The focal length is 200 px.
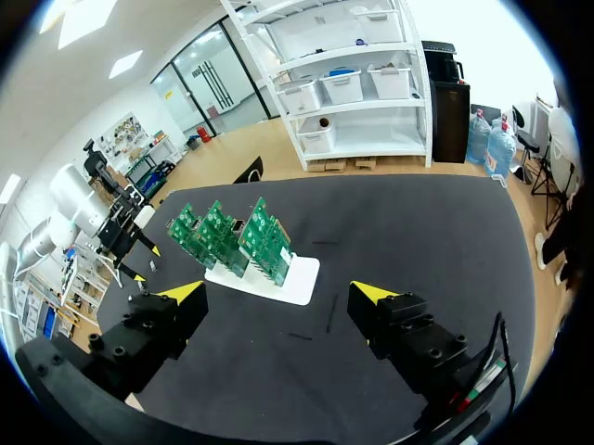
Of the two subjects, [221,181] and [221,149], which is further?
[221,149]

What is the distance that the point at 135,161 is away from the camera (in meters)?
3.059

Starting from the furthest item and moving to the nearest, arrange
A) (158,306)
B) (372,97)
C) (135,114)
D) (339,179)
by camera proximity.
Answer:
(135,114)
(372,97)
(339,179)
(158,306)

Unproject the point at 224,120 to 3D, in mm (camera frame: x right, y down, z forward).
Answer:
(-1289, -2034, 3678)

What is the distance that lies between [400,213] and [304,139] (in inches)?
55.12

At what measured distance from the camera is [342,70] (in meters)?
1.131

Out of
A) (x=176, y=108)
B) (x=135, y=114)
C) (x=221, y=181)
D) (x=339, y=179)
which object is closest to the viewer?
(x=339, y=179)

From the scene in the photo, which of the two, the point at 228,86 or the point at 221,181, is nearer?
the point at 221,181

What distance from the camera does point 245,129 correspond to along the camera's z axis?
11.394 ft

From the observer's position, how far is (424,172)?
121.6 cm

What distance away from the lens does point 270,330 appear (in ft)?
0.835

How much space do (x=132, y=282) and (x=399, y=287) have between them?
70.7 centimetres

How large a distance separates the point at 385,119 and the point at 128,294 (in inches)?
82.77

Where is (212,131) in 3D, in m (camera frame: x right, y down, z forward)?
(-1.643, -1.931, 3.921)

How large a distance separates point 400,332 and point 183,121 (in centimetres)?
513.0

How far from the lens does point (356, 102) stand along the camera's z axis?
112.5 cm

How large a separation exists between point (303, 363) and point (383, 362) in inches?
4.08

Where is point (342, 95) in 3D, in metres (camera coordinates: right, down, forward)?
(0.402, -0.842, 1.126)

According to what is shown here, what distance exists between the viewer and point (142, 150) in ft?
10.435

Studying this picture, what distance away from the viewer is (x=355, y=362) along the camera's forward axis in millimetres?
180

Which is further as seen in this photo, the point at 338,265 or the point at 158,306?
the point at 338,265

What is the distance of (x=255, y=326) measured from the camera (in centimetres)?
26.6

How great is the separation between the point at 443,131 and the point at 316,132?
1039 millimetres
